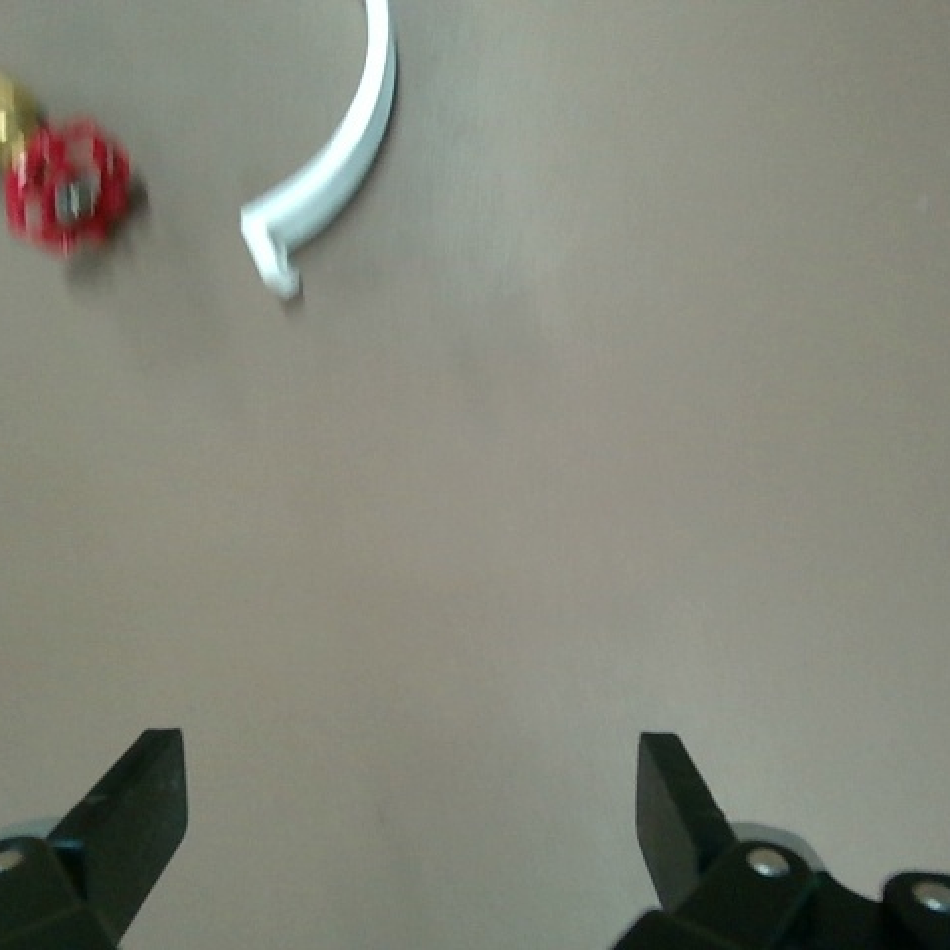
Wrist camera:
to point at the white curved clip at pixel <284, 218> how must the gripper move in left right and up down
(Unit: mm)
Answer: Move 58 mm left and 152 mm up.
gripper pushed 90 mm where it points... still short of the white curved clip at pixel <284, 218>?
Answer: Yes.
